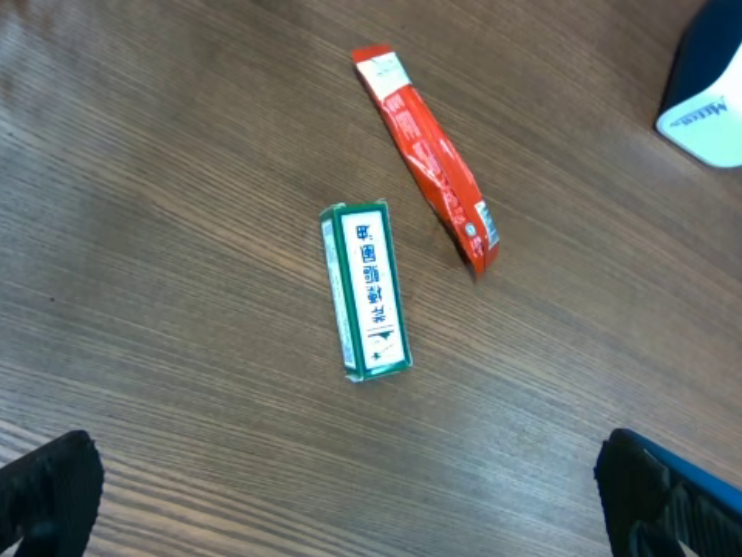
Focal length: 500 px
Is the gap between the fingertips and the green packet at pixel <356, 229> smaller than 30 centimetres?
yes

